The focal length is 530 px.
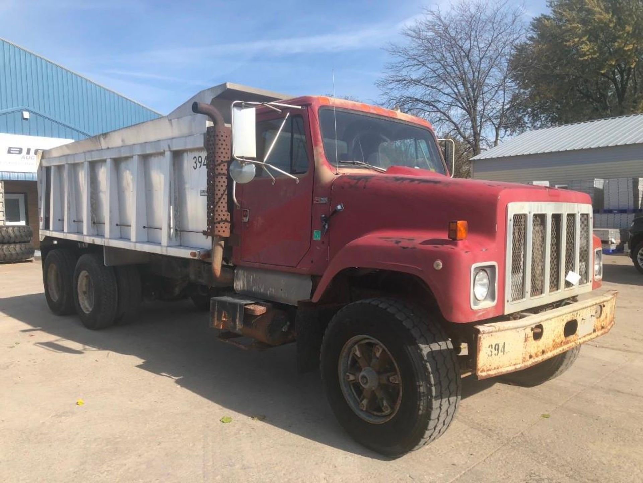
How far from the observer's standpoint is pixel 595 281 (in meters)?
4.45

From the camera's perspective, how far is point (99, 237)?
690 cm

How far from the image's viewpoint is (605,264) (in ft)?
45.2

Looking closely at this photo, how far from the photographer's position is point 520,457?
11.5 ft

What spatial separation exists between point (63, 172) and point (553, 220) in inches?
275

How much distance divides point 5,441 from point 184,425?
126cm

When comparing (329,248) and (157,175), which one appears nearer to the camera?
(329,248)

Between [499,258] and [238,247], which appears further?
[238,247]

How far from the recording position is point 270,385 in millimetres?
4988

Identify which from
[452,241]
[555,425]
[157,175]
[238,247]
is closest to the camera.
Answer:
[452,241]

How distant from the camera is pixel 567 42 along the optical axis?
28109 mm

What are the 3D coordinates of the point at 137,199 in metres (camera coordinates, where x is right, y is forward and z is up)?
(-2.14, 6.13, 0.49)

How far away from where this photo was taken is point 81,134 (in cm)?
1817

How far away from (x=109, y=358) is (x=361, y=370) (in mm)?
3414

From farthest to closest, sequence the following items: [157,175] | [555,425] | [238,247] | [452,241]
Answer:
[157,175]
[238,247]
[555,425]
[452,241]

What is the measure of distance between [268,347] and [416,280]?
66.9 inches

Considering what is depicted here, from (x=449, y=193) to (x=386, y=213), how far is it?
487 millimetres

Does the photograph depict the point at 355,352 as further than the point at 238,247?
No

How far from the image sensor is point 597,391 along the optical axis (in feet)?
15.5

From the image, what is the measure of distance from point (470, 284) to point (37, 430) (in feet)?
11.0

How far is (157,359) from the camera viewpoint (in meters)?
5.83

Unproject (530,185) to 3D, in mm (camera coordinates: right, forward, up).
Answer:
(1521, 3840, 406)

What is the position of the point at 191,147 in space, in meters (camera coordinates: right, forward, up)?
(-1.30, 5.26, 0.93)
